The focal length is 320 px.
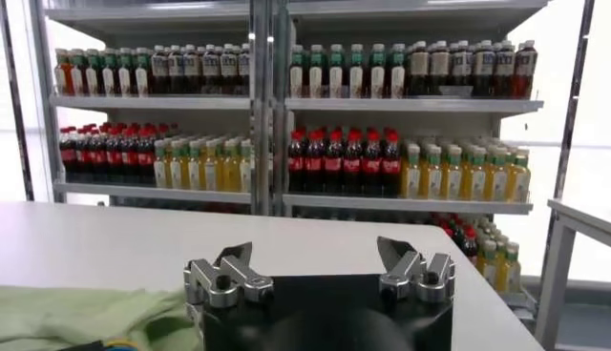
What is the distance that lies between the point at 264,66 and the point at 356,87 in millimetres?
336

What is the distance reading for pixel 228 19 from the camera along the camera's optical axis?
1.244 m

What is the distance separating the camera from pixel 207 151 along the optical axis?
1.239m

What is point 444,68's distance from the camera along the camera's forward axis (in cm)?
109.2

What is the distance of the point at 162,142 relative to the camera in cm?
126.7

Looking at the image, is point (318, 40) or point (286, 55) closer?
point (286, 55)

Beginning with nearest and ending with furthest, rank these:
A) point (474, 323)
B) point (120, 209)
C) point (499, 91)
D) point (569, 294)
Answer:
1. point (474, 323)
2. point (120, 209)
3. point (499, 91)
4. point (569, 294)

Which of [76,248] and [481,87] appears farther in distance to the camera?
[481,87]

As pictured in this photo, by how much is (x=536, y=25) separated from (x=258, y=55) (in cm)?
124.7

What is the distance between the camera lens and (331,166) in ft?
3.866

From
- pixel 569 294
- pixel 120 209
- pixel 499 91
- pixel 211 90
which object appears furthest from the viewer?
pixel 569 294

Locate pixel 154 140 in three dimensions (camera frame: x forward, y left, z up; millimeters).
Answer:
(1279, 628, 156)

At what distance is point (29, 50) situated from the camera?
76.34 inches

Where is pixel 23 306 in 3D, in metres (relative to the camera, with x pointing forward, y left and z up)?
(0.365, 0.331, -0.148)

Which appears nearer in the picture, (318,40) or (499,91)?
(499,91)

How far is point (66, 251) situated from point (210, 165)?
717 mm

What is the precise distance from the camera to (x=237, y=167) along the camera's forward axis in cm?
123.3

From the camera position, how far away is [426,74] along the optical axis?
1114mm

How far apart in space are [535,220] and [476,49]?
98.5 centimetres

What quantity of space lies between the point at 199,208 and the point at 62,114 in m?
1.341

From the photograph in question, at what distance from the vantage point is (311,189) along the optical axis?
1215 millimetres

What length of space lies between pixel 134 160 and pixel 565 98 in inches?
74.58

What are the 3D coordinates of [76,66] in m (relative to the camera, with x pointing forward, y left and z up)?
(1.280, 0.948, 0.461)
